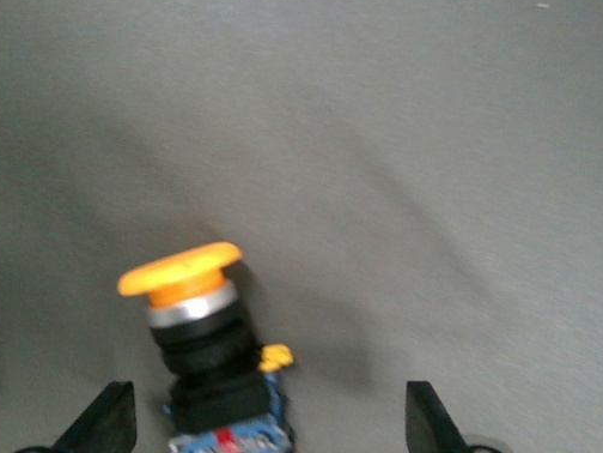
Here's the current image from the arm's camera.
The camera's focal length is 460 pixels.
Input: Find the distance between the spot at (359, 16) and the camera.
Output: Approx. 16.6cm.
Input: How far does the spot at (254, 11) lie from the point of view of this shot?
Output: Approx. 16.6cm.
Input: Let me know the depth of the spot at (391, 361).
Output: Approx. 16.9cm.
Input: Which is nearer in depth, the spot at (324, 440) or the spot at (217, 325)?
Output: The spot at (217, 325).
